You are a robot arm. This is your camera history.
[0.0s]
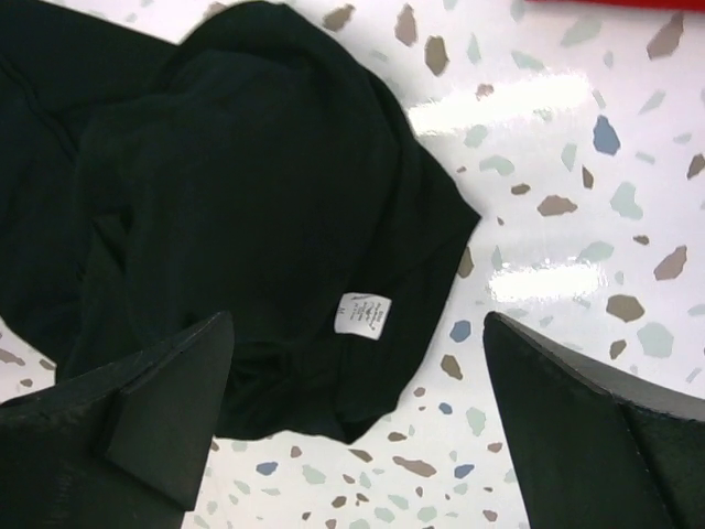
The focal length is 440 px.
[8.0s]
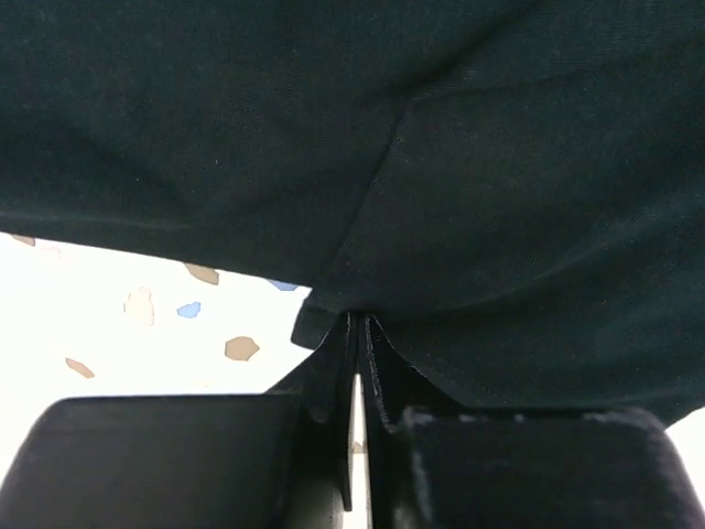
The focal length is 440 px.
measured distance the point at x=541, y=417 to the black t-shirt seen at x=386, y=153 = 10 cm.
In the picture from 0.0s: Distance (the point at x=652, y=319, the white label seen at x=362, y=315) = 17 cm.
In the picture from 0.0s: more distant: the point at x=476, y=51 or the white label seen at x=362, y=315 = The white label seen at x=362, y=315.
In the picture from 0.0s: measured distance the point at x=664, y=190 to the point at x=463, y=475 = 22 cm.
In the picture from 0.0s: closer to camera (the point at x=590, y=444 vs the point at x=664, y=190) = The point at x=590, y=444.
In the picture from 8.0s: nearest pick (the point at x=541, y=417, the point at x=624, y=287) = The point at x=541, y=417.
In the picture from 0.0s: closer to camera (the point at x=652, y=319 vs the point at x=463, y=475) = The point at x=652, y=319.
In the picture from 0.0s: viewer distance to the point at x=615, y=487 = 7 cm.
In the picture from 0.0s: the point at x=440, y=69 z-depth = 24 cm.
